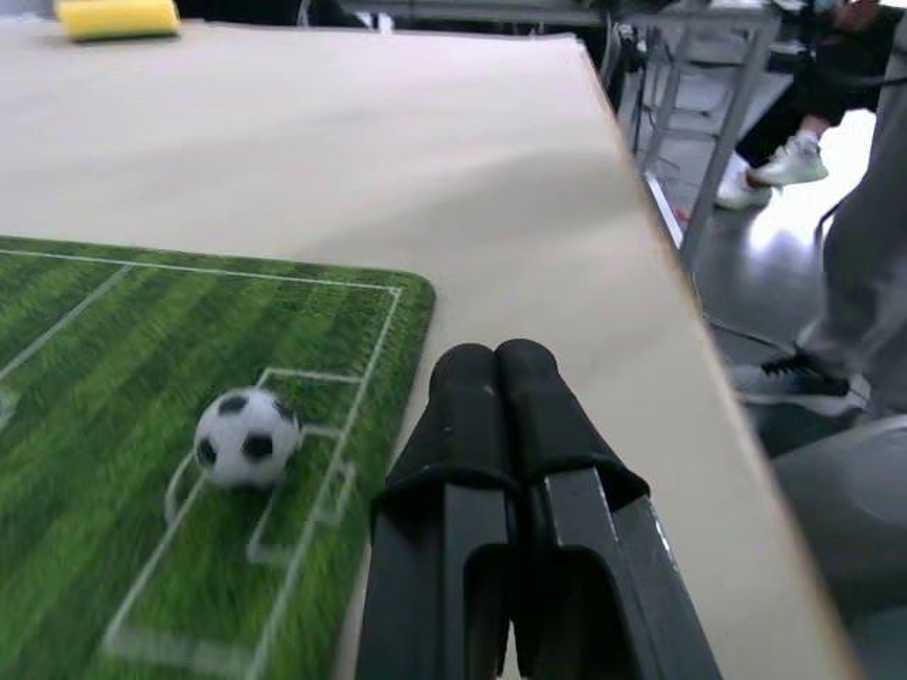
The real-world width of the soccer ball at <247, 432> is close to 24 mm.
